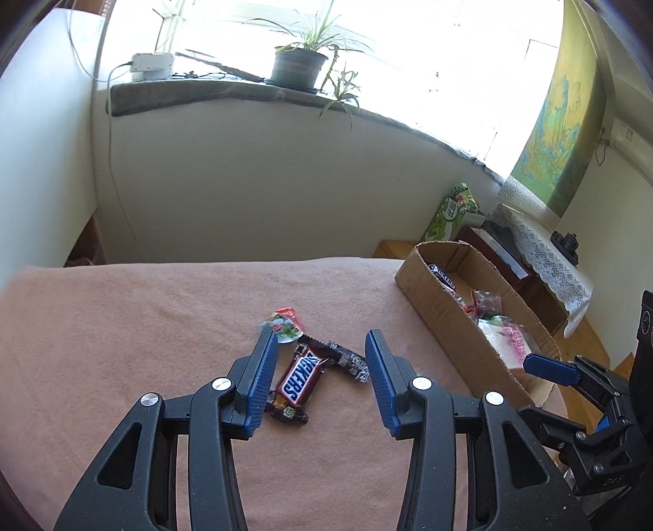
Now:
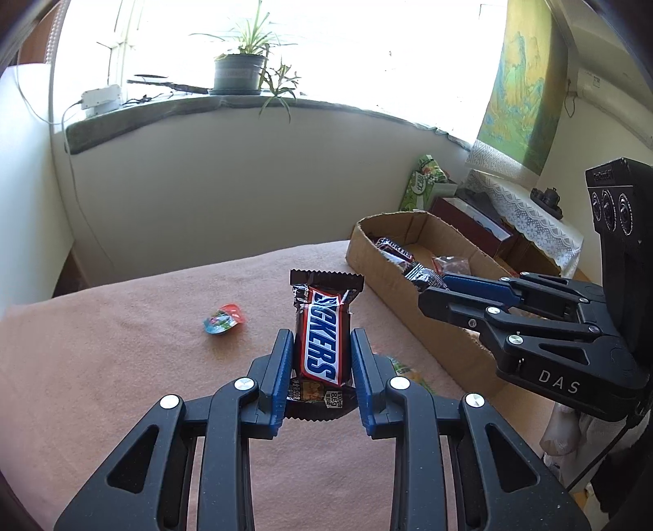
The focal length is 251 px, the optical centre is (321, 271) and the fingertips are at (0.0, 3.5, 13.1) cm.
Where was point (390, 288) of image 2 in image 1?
[439, 315]
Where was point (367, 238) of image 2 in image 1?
[425, 264]
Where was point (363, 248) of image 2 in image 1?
[419, 273]
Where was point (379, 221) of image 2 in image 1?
[431, 248]
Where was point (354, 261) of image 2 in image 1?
[405, 283]
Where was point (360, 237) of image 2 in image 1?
[417, 262]
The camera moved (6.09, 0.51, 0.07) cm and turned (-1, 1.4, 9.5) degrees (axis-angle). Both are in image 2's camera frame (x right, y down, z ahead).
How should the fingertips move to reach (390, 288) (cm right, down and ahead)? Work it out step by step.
In image 1: (439, 315)
Lens distortion: too large to triangulate
Depth: about 27.2 cm
Right of the camera: about 7.7 cm
Down from the camera: about 1.9 cm
From the fingertips = (right, down, depth) - fingertips = (7.7, 1.9, 27.2) - (0.0, 3.5, 13.1) = (7.7, -1.6, 14.1) cm
Would the fingertips close on that exact spot? no
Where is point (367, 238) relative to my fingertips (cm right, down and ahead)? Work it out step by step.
In image 1: (425, 264)
Lens distortion: too large to triangulate
Depth: about 28.1 cm
Right of the camera = (x - centre x) * depth / focal length = (367 - 321) * 28.1 / 251 = 5.1 cm
Down from the camera = (y - centre y) * depth / focal length = (238 - 271) * 28.1 / 251 = -3.7 cm
From the fingertips = (right, down, depth) - fingertips = (5.1, -3.7, 28.1) - (0.0, 3.5, 13.1) = (5.1, -7.2, 15.0) cm
Would the fingertips close on that exact spot? no
